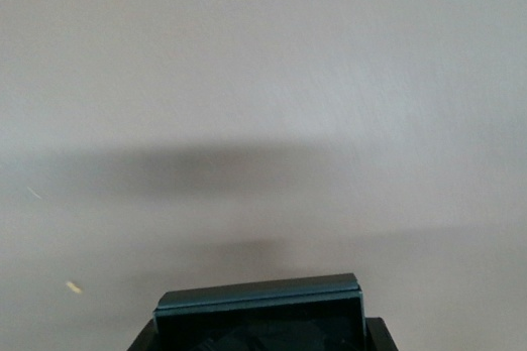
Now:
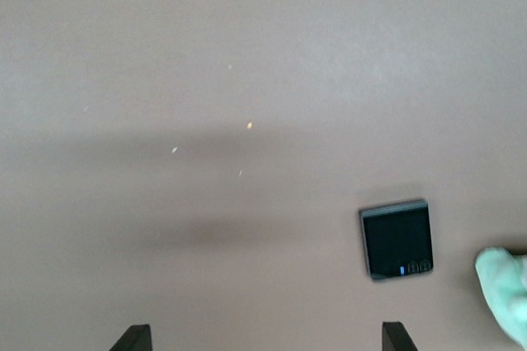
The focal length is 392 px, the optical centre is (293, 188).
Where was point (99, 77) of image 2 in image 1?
out of view
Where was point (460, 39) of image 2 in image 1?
[422, 140]
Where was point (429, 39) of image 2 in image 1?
[369, 141]
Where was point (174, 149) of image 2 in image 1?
out of view
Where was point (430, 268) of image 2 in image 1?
out of view
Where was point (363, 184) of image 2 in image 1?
out of view
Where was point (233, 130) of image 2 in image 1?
[47, 296]
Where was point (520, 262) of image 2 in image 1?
out of view
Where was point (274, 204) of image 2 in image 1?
out of view
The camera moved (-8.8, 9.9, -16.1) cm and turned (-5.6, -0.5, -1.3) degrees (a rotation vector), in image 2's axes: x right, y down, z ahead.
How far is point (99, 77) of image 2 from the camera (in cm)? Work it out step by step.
Same point in image 1: out of view, so can't triangulate
Estimated depth ≈ 39.2 cm
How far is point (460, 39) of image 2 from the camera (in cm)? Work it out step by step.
Same point in image 1: (422, 140)
Lens distortion: small
Without the rotation = (422, 140) rotated by (5.6, 0.5, 1.3) degrees = (430, 103)
Shift in y = 103 - 39 = 64 px
Pixels from centre = 103 - 188 = -85 px
Depth = (focal length × move down - pixels from centre × move ahead) / shift = (392 × 9.9 - (-85) × (-16.1)) / 64 = (3880.8 - 1368.5) / 64 = 2512.3 / 64 = 39.3 cm
